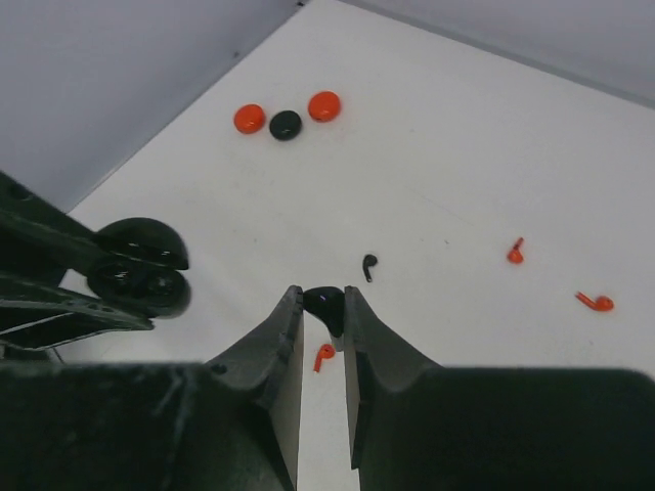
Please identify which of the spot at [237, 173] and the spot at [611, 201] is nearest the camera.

spot at [611, 201]

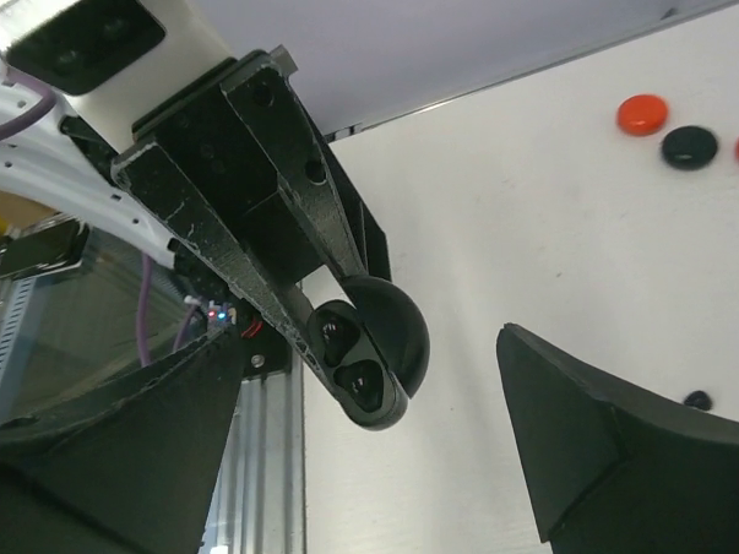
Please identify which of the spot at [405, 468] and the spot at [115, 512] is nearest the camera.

spot at [115, 512]

